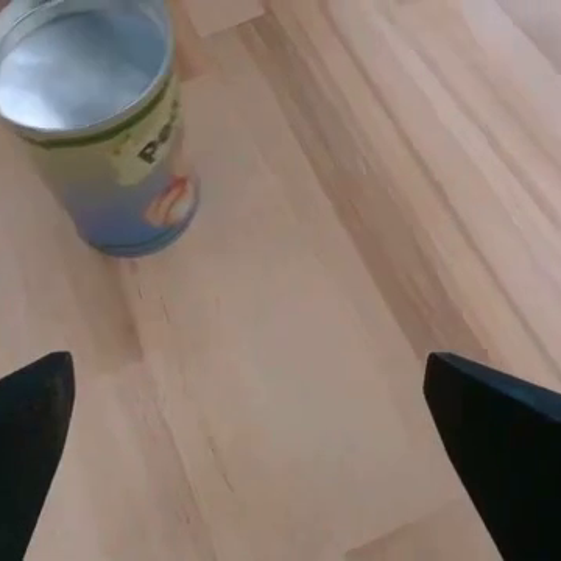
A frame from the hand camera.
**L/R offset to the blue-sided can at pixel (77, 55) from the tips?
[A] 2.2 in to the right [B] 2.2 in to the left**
B

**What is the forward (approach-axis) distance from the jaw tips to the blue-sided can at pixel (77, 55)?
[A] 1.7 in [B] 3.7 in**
B

